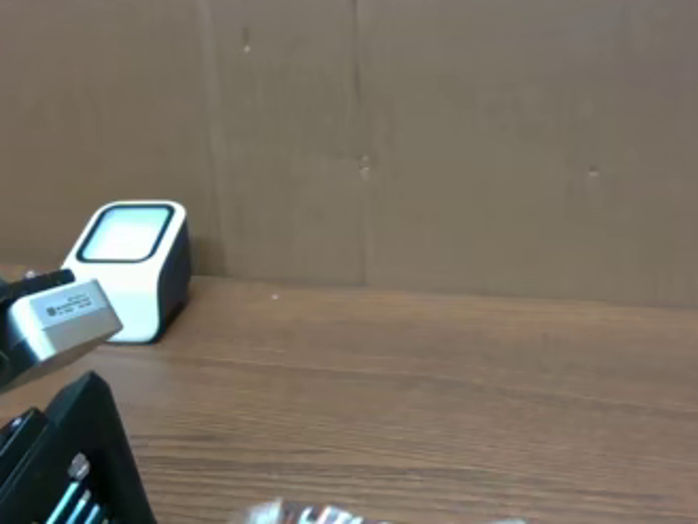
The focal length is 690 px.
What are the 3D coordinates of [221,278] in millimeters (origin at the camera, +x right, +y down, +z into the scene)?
(-130, 18, 698)

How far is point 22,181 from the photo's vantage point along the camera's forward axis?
0.739m

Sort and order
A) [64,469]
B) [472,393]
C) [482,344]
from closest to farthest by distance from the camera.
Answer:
1. [64,469]
2. [472,393]
3. [482,344]

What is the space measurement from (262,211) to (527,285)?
10.15 inches

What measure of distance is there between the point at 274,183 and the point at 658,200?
1.092ft

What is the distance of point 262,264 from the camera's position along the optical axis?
27.09 inches

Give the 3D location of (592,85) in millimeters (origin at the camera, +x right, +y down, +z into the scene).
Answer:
(190, -137, 551)

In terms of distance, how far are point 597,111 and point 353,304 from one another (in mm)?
259

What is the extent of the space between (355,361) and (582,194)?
0.237 metres

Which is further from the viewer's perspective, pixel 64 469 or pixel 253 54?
pixel 253 54

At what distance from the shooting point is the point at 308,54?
0.602 m

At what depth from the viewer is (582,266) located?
60.3 cm

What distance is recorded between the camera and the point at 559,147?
574mm

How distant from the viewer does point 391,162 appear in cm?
61.6

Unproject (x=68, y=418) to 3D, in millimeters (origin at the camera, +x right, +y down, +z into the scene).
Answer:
(-74, 41, 176)

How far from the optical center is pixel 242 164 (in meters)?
0.655

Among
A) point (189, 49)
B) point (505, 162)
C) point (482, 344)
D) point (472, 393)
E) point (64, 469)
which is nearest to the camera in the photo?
point (64, 469)

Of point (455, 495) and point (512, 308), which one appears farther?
point (512, 308)

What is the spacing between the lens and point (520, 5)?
0.544 meters

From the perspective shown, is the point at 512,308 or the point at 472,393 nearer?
the point at 472,393

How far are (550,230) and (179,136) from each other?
1.162ft

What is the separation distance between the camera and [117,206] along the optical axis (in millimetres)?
626

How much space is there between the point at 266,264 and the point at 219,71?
0.187 meters
